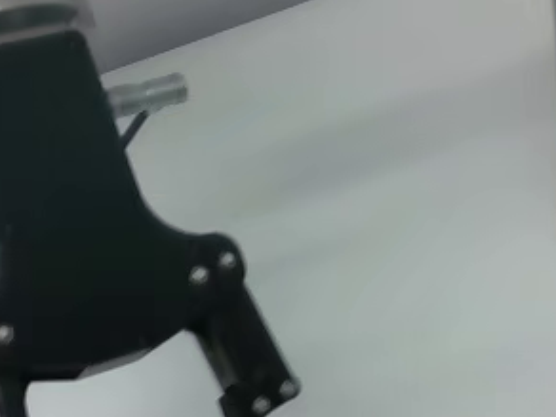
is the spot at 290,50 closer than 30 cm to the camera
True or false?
false
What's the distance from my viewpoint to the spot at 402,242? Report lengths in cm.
around 51.9 cm
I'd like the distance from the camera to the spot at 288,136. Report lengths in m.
around 0.615 m
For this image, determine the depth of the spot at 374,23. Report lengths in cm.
around 69.3 cm
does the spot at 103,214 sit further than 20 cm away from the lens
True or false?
true
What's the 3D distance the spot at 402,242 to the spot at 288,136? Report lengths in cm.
around 12.1 cm
